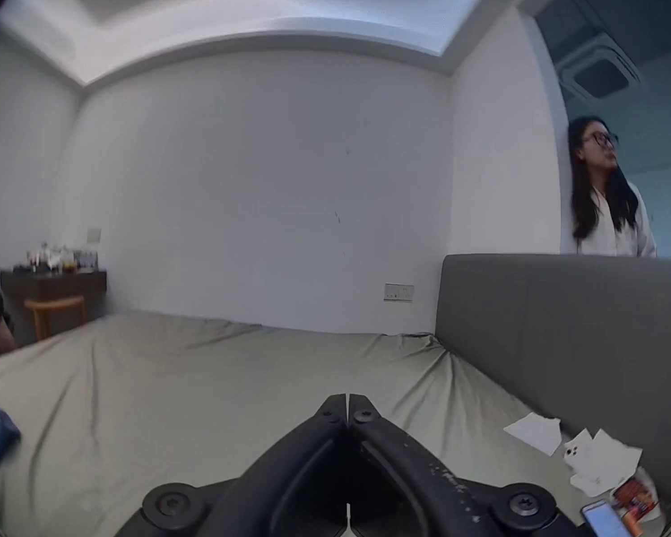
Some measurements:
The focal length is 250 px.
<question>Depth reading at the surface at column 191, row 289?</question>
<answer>1.39 meters</answer>
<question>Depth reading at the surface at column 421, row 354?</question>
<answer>1.11 meters</answer>
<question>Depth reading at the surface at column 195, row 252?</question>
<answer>1.38 meters</answer>
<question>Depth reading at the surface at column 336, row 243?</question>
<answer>1.42 meters</answer>
